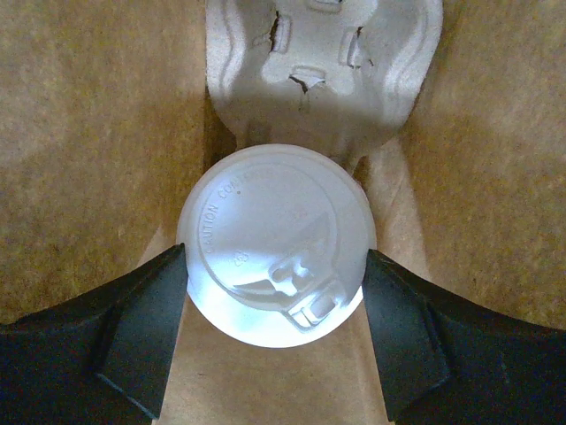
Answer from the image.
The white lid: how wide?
7.4 cm
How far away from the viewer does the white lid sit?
13.4 cm
